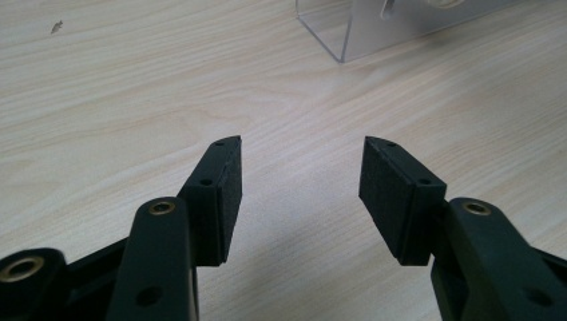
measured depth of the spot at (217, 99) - 18 centimetres
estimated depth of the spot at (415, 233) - 8 centimetres
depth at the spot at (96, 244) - 13 centimetres
